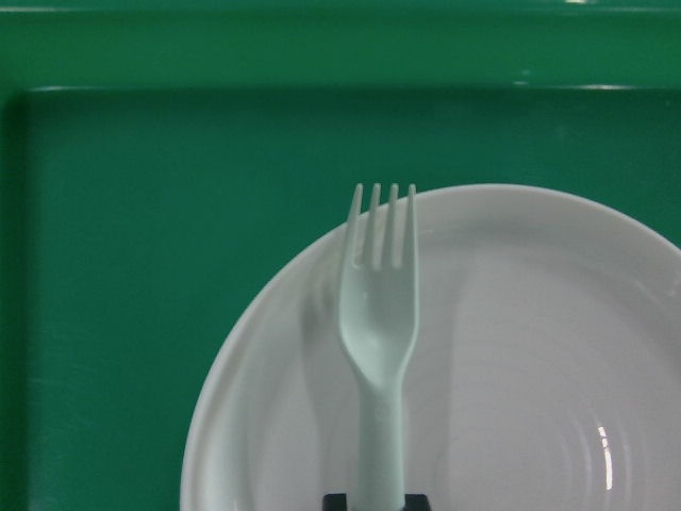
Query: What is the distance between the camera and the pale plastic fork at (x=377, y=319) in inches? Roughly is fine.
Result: I'd estimate 6 inches.
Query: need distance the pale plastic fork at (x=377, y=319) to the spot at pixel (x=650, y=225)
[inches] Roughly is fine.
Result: roughly 4 inches
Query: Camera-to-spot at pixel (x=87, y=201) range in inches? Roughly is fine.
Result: I'd estimate 6 inches.
